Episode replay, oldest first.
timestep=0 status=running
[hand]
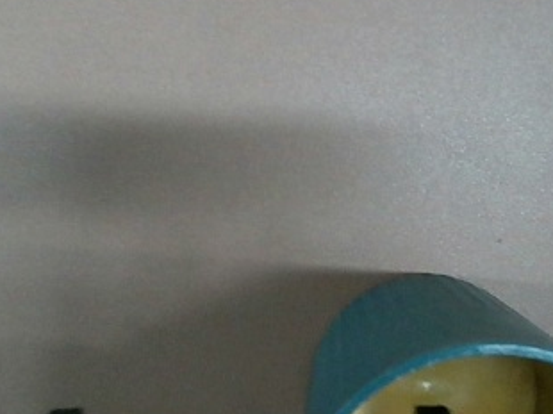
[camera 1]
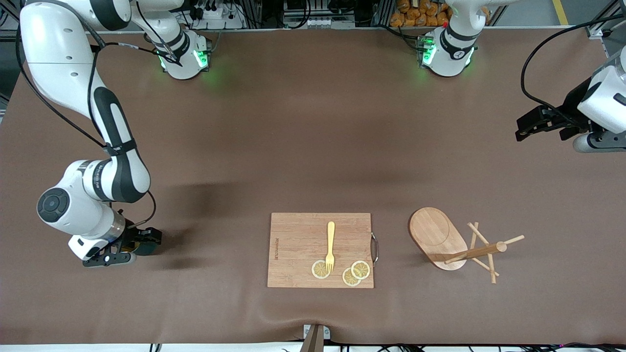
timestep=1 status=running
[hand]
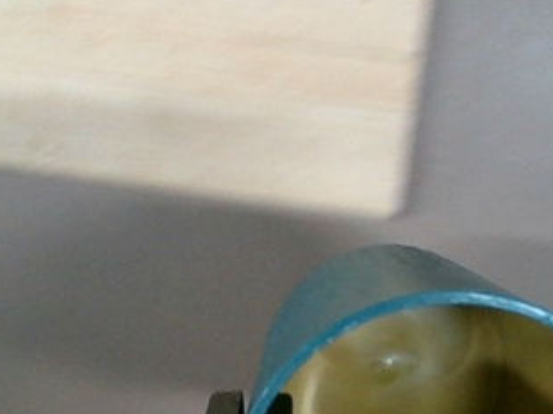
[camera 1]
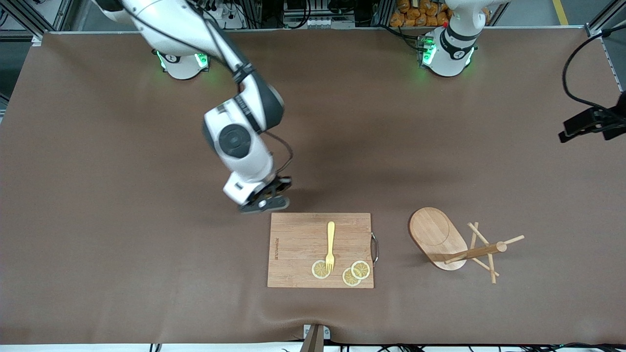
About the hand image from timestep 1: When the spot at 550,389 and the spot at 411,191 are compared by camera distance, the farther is the spot at 411,191.
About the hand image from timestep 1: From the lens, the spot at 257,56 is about twenty-six centimetres away.
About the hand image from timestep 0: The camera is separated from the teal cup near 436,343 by fourteen centimetres.
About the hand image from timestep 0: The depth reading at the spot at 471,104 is twenty-two centimetres.
